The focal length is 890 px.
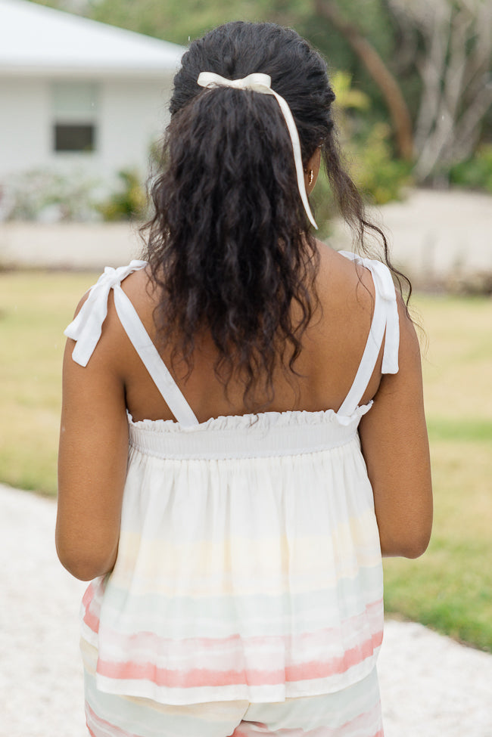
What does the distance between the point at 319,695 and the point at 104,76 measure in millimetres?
17359

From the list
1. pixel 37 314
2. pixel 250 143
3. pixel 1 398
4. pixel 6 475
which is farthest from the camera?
pixel 37 314

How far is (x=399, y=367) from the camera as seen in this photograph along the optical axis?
147 cm

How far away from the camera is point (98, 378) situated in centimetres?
133

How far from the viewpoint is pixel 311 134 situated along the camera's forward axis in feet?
4.50

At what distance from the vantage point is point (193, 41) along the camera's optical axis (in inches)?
54.9

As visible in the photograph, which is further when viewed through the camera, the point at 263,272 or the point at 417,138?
the point at 417,138

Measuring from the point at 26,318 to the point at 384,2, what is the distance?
1986 cm

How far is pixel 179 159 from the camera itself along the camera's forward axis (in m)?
1.28

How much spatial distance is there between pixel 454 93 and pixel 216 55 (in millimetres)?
26358

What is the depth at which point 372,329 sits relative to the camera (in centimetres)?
141

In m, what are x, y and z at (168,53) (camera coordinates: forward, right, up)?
(17.34, -1.51, 6.15)

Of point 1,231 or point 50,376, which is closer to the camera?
point 50,376

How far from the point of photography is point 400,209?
20.1 metres

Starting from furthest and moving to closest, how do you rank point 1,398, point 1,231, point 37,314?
1. point 1,231
2. point 37,314
3. point 1,398

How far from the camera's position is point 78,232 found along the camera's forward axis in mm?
15664

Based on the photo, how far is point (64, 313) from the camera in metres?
10.3

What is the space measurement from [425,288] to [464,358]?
337 cm

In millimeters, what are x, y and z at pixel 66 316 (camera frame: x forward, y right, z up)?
(10148, -2049, 595)

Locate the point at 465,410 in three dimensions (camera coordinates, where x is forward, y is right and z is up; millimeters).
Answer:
(7145, 1764, -334)

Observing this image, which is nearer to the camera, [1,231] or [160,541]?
[160,541]

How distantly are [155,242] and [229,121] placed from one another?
0.70ft

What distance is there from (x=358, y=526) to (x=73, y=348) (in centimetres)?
57
